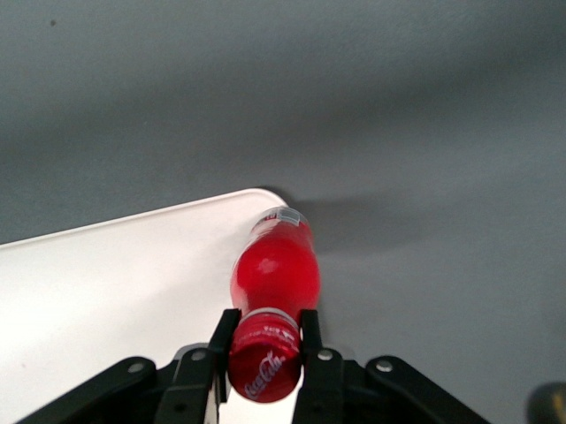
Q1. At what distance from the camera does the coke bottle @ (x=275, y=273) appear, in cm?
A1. 16.3 centimetres

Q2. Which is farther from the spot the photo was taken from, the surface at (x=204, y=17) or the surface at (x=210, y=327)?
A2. the surface at (x=210, y=327)

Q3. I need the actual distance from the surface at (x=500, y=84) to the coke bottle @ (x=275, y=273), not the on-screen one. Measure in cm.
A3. 26.8 centimetres

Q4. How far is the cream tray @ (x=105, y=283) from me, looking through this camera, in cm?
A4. 32.7 centimetres

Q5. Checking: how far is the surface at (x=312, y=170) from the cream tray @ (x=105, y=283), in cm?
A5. 22.6 centimetres

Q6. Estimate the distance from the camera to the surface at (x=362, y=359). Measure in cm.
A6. 34.1 centimetres

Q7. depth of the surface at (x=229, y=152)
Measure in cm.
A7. 30.4 centimetres

